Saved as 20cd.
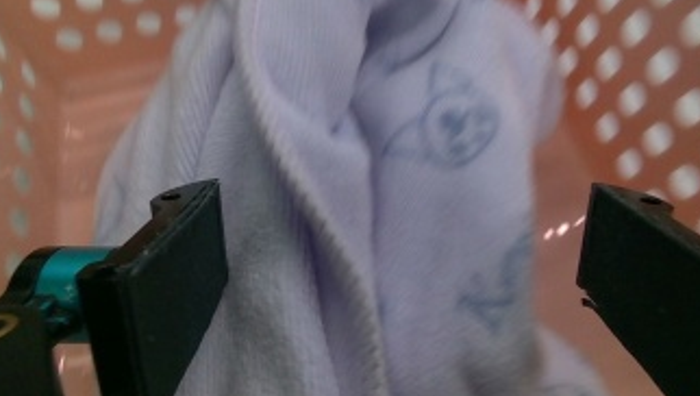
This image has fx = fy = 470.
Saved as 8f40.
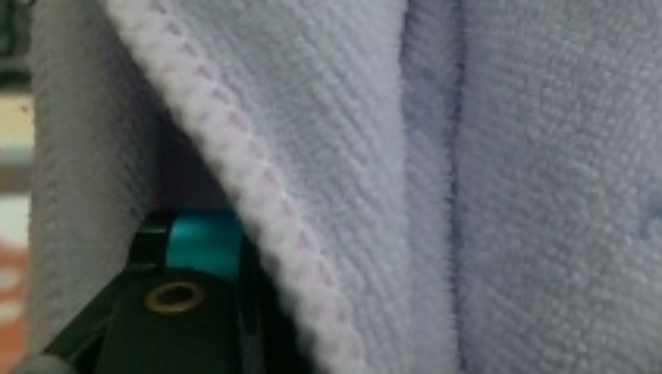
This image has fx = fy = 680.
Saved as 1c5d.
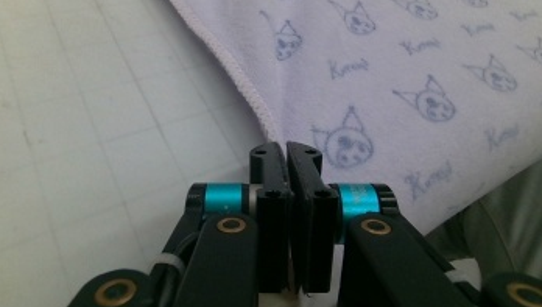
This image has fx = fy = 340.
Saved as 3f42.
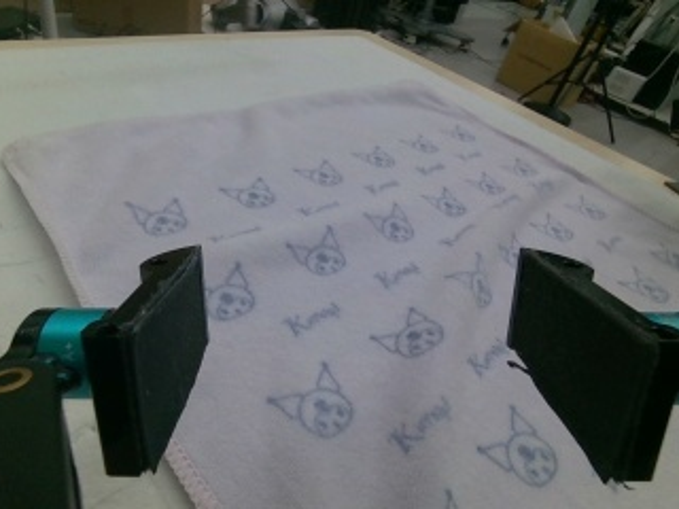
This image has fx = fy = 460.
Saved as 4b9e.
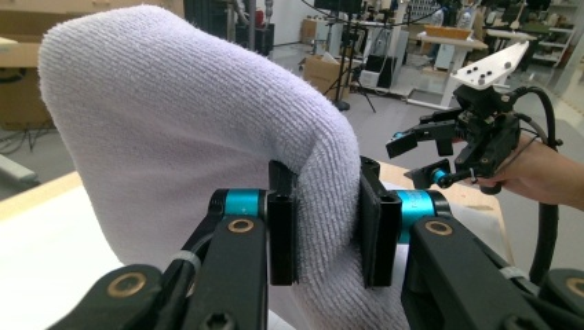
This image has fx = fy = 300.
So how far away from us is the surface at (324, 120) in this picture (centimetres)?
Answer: 8.6 centimetres
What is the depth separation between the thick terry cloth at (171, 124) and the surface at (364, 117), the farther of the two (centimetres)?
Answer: 253.3 centimetres
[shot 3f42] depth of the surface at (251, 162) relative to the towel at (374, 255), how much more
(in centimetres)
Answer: 4.1 centimetres
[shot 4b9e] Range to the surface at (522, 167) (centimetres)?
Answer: 33.0 centimetres
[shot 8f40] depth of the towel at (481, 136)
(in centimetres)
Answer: 7.7 centimetres
